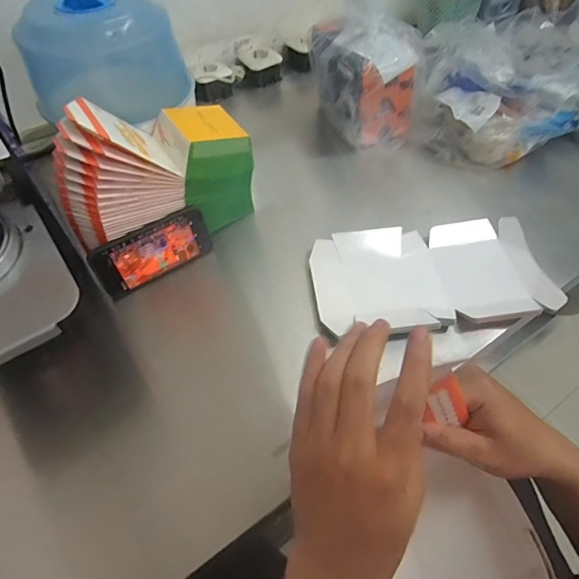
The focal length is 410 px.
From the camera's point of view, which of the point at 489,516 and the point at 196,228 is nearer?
the point at 489,516

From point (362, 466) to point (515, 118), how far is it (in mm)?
689

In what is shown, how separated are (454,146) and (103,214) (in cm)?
59.7

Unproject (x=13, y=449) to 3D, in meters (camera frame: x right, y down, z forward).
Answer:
(-0.376, 0.217, 0.600)

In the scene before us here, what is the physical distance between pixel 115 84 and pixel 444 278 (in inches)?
20.56

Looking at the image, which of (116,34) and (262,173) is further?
(262,173)

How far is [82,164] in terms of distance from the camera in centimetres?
48.3

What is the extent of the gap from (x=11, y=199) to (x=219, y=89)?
528 millimetres

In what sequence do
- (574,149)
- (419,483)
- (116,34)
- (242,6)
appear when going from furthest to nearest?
(242,6) > (574,149) > (116,34) > (419,483)

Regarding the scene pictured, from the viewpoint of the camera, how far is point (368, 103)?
704 millimetres

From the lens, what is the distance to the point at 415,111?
0.739 meters

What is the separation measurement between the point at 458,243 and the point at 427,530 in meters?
0.377

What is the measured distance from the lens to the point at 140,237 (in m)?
0.561

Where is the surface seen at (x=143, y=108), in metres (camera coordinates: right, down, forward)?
(-0.208, -0.260, 0.595)

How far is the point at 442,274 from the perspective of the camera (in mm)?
579

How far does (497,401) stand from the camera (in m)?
0.313

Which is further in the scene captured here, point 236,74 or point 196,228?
point 236,74

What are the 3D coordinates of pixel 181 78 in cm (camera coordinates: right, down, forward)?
(-16.1, -31.8, 61.8)

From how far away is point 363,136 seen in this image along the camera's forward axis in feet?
2.399

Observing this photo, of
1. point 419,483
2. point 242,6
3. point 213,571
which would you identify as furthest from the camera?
point 242,6

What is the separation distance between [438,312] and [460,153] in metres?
0.360

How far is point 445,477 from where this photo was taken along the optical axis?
1.265 feet

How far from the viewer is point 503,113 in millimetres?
656
